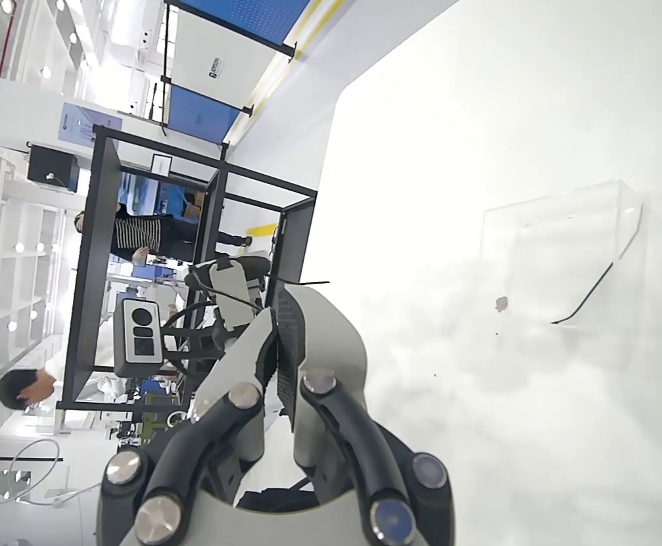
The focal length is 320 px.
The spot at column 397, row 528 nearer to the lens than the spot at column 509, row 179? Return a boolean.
True
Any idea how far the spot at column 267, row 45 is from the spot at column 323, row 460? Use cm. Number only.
331
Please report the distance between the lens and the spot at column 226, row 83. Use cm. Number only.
318
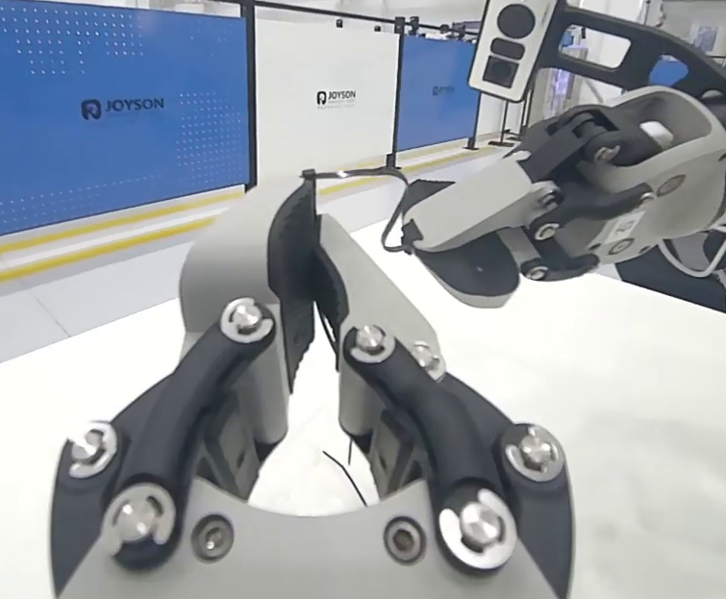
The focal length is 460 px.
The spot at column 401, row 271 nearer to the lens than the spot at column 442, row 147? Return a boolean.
True
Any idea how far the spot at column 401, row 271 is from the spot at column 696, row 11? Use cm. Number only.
525
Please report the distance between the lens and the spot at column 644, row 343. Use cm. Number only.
51
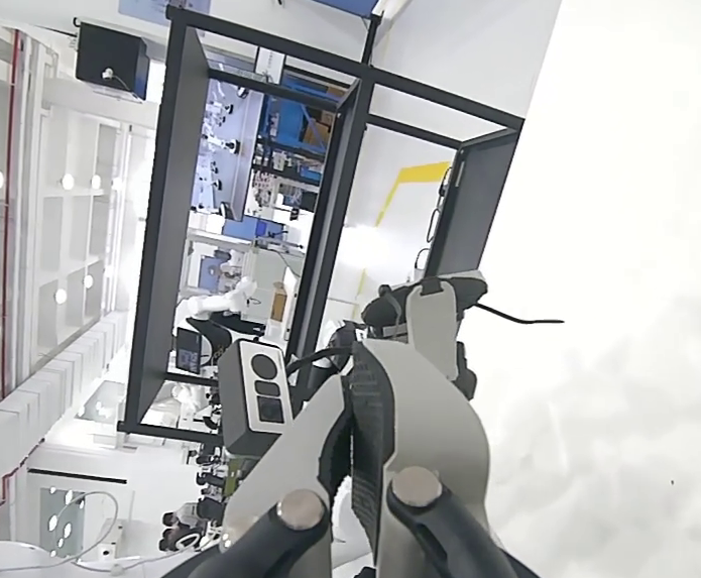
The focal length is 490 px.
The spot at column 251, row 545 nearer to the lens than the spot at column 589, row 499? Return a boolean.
True
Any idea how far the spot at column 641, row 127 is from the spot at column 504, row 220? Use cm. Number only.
21
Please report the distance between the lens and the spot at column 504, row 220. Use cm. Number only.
59
